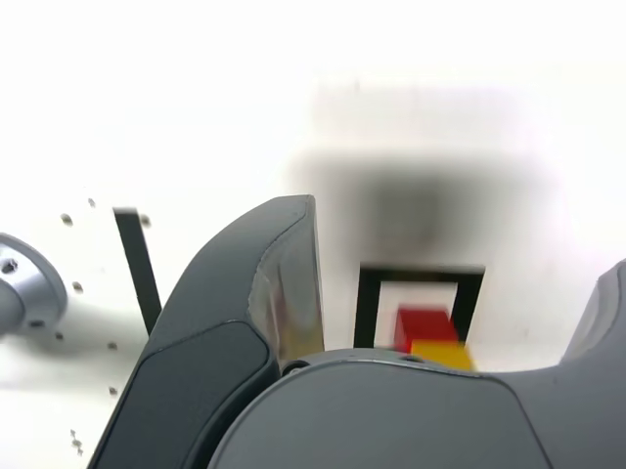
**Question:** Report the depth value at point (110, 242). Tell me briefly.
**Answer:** The depth of point (110, 242) is 30.5 centimeters.

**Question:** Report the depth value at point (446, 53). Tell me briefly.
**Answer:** The depth of point (446, 53) is 22.5 centimeters.

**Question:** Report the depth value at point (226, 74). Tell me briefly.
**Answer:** The depth of point (226, 74) is 23.9 centimeters.

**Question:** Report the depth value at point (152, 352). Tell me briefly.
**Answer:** The depth of point (152, 352) is 7.1 centimeters.

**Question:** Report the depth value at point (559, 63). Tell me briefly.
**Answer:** The depth of point (559, 63) is 22.4 centimeters.

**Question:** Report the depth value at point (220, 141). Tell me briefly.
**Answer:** The depth of point (220, 141) is 26.0 centimeters.

